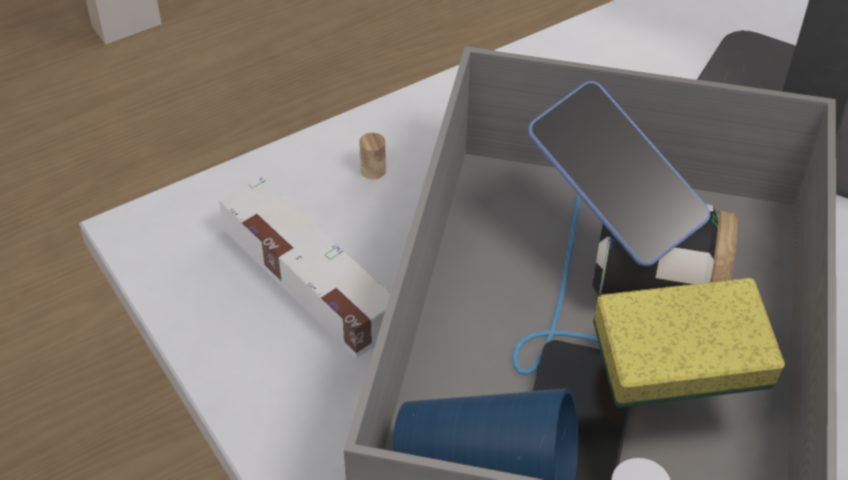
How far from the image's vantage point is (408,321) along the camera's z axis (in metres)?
0.943

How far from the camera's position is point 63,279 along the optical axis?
2090 millimetres

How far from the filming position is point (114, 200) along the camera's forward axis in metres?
2.210

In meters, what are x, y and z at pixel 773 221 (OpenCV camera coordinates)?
(0.297, -0.016, 1.081)

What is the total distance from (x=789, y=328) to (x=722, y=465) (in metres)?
0.145

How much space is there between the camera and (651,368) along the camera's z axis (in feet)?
2.799

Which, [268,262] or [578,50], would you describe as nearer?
[268,262]

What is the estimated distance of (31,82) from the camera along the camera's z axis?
2.415 m

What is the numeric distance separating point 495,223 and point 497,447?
28.3 cm

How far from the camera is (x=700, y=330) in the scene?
34.30 inches

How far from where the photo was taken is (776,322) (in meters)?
1.008

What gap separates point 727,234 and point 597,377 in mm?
146

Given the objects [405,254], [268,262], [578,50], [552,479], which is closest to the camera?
[552,479]

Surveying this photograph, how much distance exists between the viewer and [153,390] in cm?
194.3

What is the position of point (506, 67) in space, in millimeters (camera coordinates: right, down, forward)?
(68, -143, 1051)

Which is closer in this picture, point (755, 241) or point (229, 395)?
point (229, 395)

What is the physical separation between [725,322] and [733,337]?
0.013 metres
